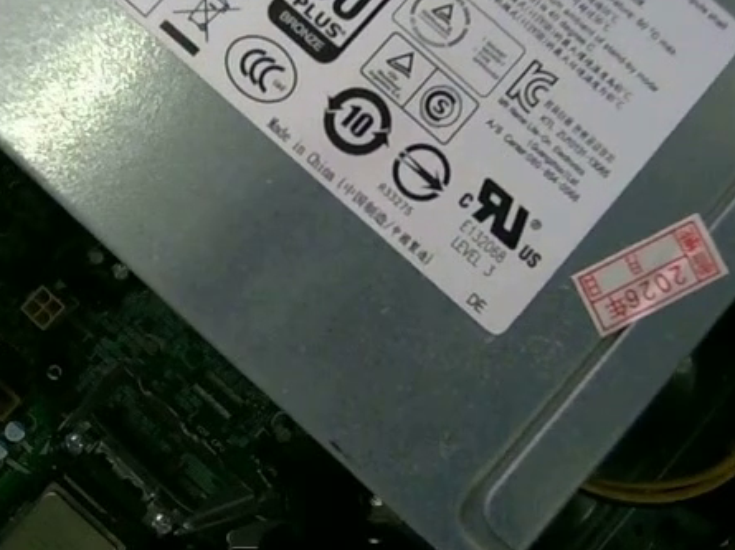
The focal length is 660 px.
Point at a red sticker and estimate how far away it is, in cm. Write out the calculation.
Location: (663, 268)
Opposite edges: (586, 307), (713, 243)
Apparent size = √((713 - 586)² + (307 - 243)²) = 142 px
Actual size ≈ 1.5 cm
Depth = focal length · actual size / apparent size = 660 · 1.5 / 142 = 7.0 cm
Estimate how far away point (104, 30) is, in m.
0.067
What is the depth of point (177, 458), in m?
0.202
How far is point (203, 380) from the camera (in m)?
0.205
